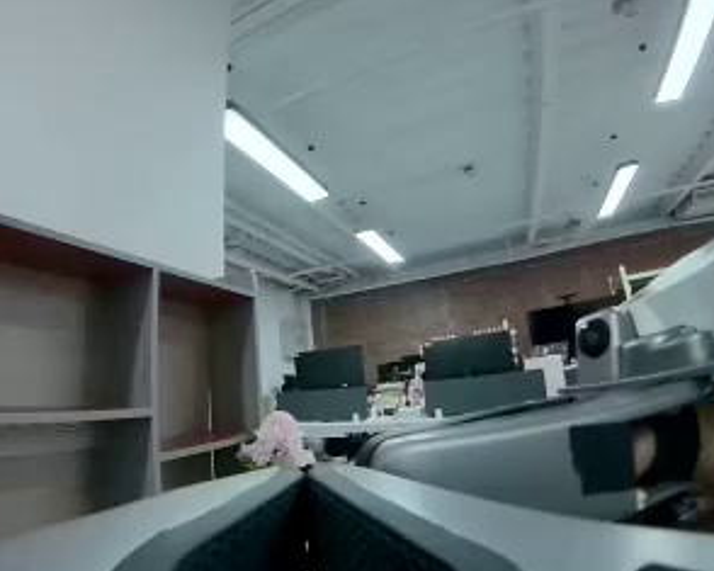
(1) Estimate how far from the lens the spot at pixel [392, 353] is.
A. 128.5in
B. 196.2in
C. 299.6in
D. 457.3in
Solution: B
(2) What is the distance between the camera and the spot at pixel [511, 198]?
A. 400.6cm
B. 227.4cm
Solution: A
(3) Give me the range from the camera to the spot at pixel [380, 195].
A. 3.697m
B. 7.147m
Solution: A
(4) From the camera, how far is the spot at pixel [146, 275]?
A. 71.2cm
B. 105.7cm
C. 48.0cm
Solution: C
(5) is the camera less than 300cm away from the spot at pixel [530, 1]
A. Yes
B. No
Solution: A
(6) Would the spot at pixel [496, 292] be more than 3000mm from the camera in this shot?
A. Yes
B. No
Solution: A
